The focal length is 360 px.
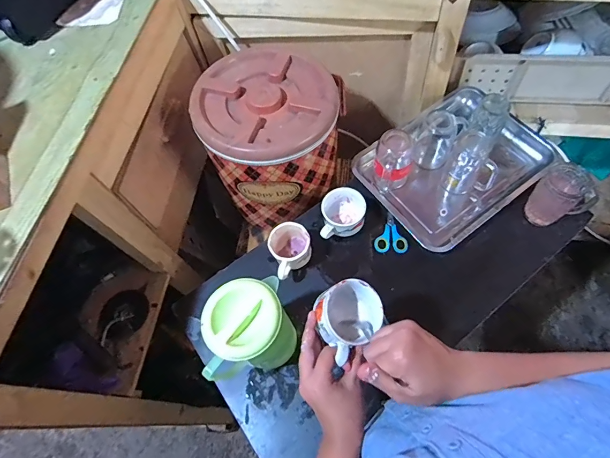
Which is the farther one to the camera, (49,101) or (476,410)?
(49,101)

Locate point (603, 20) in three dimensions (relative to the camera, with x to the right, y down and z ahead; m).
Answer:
(0.769, -0.536, 0.880)

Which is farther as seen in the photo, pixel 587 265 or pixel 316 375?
pixel 587 265

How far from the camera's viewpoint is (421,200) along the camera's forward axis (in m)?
0.821

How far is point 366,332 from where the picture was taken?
0.478m

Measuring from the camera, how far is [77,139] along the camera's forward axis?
0.546m

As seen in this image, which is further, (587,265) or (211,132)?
(587,265)

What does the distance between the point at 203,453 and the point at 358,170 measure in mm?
1093

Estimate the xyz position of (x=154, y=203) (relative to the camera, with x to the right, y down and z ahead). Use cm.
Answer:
(-28.9, -4.9, 73.2)

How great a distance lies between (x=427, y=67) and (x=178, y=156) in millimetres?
592

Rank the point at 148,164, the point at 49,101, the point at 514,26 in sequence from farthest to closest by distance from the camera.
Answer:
the point at 514,26 → the point at 148,164 → the point at 49,101

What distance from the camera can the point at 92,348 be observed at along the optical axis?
699 mm

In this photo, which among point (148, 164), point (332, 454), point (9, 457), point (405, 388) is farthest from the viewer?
point (9, 457)

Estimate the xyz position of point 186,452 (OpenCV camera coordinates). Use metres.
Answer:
(-0.391, 0.747, 1.256)

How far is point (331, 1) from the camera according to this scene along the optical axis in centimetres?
71.5

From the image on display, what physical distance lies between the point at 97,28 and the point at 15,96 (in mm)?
180

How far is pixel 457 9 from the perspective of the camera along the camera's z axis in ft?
2.244

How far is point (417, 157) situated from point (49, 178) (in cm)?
67.8

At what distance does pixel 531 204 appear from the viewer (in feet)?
2.287

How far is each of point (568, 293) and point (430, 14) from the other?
46.29 inches

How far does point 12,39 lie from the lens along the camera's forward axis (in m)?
0.665

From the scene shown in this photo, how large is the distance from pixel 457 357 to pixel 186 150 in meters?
0.703

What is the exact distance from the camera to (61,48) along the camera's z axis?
25.89 inches
